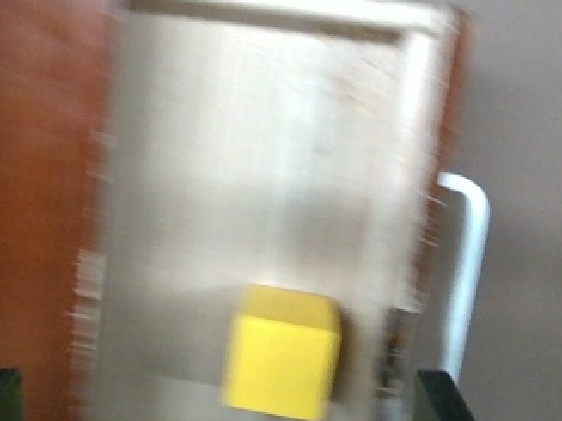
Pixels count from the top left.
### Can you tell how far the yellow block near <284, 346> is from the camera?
34 centimetres

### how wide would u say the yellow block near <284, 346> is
5 centimetres

